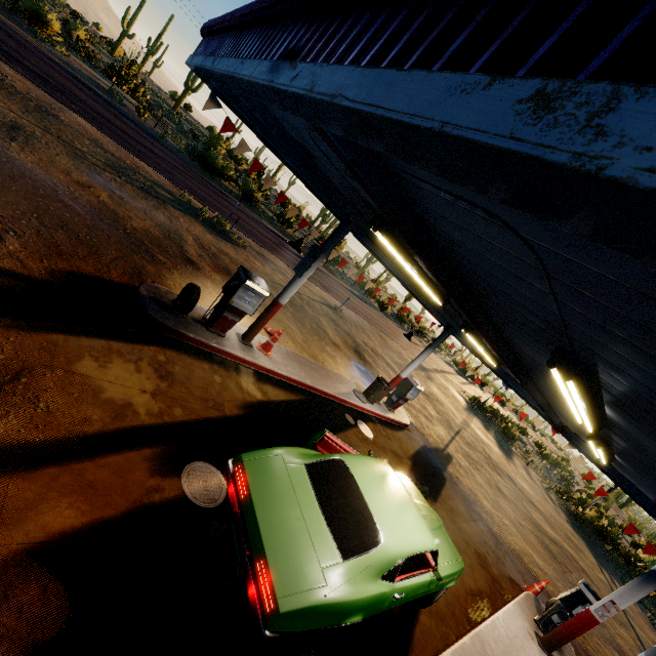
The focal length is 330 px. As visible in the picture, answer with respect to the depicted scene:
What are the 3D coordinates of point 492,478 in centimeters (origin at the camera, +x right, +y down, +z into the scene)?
(871, 795, 1738)

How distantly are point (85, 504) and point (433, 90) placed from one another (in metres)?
4.36

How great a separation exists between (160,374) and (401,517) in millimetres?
4306

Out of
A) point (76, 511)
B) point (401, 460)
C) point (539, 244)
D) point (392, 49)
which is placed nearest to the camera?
point (392, 49)

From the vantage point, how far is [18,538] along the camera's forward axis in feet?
9.11

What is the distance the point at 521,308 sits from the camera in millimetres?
3172

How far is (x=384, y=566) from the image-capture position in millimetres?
3844

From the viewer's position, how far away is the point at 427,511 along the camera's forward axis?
6.41 meters

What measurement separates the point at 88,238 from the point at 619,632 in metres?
22.6

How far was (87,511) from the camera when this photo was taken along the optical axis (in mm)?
3246

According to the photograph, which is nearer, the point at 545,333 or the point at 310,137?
the point at 545,333

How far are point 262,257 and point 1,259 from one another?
12.1m

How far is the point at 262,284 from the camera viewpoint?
7336mm

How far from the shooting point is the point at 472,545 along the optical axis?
936 cm

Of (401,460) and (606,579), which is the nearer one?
(401,460)

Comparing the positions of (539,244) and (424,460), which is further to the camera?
(424,460)

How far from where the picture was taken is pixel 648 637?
619 inches

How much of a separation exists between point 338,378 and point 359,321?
12429 mm

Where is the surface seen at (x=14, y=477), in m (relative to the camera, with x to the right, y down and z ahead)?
(-2.96, 1.41, 3.10)

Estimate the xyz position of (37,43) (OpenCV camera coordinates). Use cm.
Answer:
(-1525, -1493, 1722)

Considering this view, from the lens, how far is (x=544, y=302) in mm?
2516

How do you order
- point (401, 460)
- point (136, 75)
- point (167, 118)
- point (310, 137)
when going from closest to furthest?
point (310, 137) → point (401, 460) → point (167, 118) → point (136, 75)

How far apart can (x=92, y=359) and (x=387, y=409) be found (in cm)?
1028
